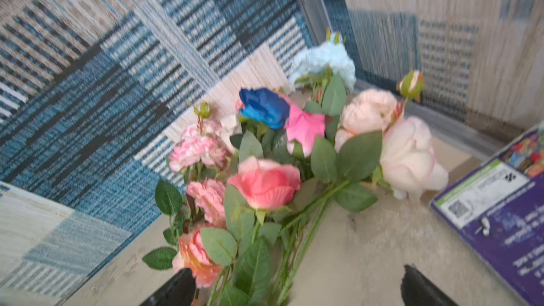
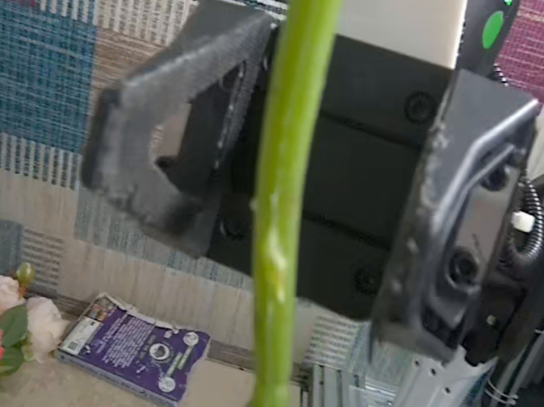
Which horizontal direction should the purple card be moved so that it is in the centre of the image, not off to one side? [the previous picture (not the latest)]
left
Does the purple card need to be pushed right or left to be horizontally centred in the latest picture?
right
